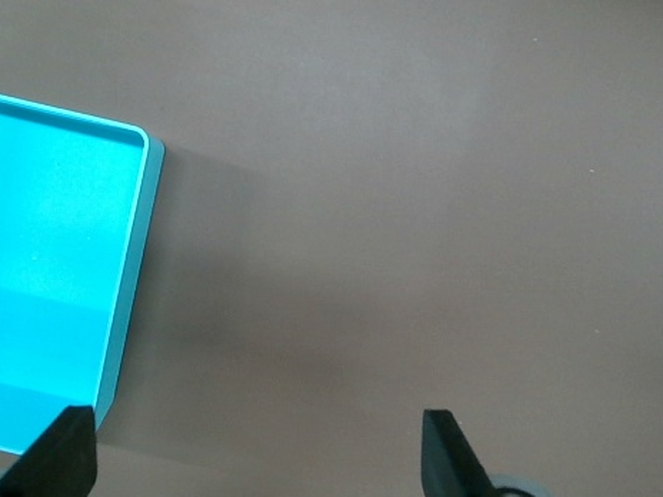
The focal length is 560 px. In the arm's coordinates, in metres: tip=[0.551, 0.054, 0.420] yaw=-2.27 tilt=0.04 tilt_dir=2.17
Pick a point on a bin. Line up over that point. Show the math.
Bin: at (120, 290)
Spot straight below the gripper: (291, 219)
Gap right in the image ≈ -0.161 m
Gap up in the image ≈ -0.054 m
Image right, in the arm's axes = (cos(yaw), sin(yaw)) = (cos(-2.27), sin(-2.27)) = (-0.644, -0.765)
Image up, in the arm's axes = (-sin(yaw), cos(yaw)) = (0.765, -0.644)
Move = gap right × image right + gap up × image up = -0.161 × (-0.644, -0.765) + (-0.054) × (0.765, -0.644) = (0.062, 0.158) m
New position = tip + move = (0.551, 0.054) + (0.062, 0.158) = (0.613, 0.212) m
Length of the move = √(0.062² + 0.158²) = 0.170 m
Lined up to begin with (within 0.02 m)? 0.170 ≥ 0.02, so no
